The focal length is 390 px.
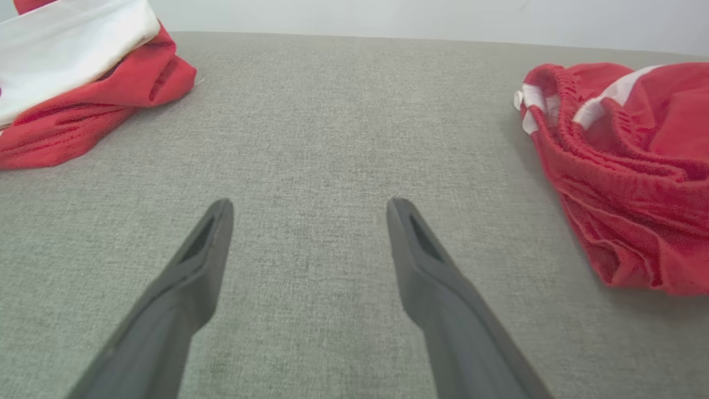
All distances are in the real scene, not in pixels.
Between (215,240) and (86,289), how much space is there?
12.9cm

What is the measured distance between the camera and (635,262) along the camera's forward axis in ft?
0.587

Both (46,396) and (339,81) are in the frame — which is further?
(339,81)

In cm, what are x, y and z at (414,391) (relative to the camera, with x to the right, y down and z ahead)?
(2.4, 7.7, 15.5)

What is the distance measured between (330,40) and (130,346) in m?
0.381

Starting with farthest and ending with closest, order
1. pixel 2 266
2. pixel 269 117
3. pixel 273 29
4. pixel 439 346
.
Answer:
pixel 273 29, pixel 269 117, pixel 2 266, pixel 439 346

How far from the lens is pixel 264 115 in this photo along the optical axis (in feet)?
0.890

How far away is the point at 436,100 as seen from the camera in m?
0.298

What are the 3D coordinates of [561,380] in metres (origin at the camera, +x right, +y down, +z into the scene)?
(0.084, 0.074, 0.164)

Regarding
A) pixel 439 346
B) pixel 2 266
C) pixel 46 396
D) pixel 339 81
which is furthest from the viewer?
pixel 339 81

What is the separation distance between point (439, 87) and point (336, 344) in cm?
22.8

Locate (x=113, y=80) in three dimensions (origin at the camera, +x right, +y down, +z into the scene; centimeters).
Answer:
(-15.7, -7.9, 22.9)

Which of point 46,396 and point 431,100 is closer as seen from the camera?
point 46,396

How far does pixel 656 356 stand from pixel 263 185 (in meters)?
0.203

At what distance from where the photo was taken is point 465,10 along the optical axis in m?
0.594

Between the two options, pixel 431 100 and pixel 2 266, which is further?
pixel 431 100

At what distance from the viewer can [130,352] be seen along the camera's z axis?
0.059 m

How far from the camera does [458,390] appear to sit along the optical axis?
6.9 centimetres

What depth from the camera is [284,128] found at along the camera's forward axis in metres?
0.259

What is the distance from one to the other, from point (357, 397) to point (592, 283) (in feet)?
0.412

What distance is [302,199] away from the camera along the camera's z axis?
21.5 cm

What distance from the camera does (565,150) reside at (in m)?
0.213

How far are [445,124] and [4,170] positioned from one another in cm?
29.8
